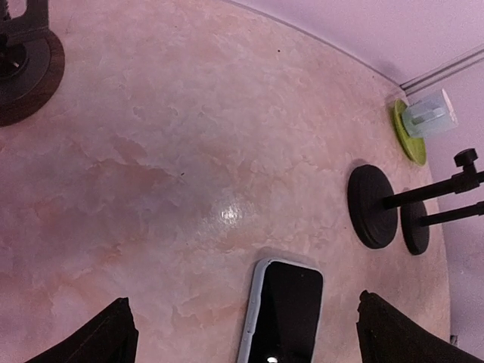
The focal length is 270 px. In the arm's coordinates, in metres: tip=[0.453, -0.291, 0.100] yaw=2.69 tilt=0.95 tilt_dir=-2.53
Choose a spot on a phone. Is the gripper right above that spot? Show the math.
Phone: pixel (283, 317)
Going straight down, the gripper lands at: (171, 294)
Offset right in the picture ~ 0.090 m
Offset up in the picture ~ -0.022 m
Picture right, in the arm's axes = (cos(yaw), sin(yaw)) = (cos(2.69), sin(2.69)) = (-0.900, 0.436)
Picture up, in the arm's axes = (-sin(yaw), cos(yaw)) = (-0.436, -0.900)
Move = offset right * picture right + offset up * picture up = 0.090 * (-0.900, 0.436) + (-0.022) * (-0.436, -0.900) = (-0.071, 0.059) m
Target = tip + move = (0.453, -0.291) + (-0.071, 0.059) = (0.382, -0.232) m
Length of the move = sqrt((-0.071)**2 + 0.059**2) = 0.092 m
Lined up (within 0.02 m)? 0.092 >= 0.02, so no
